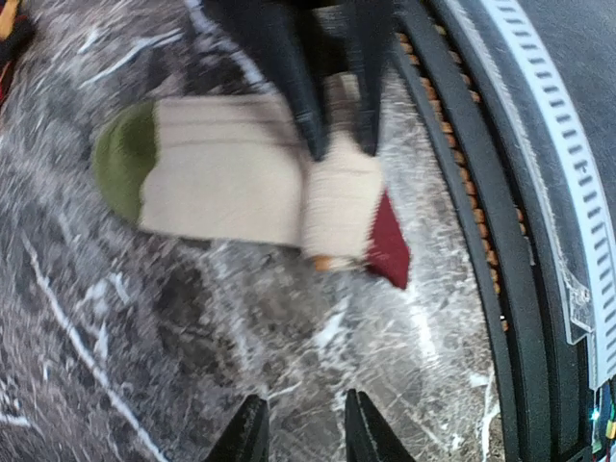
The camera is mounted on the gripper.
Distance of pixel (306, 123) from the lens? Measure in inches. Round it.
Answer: Around 5 in.
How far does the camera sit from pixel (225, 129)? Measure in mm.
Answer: Approximately 157 mm.
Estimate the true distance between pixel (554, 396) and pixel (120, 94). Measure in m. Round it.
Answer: Estimated: 0.33 m.
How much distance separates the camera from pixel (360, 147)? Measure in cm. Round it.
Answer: That's 13 cm.
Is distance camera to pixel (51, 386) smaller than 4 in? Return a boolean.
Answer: false
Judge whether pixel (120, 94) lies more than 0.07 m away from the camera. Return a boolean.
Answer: true
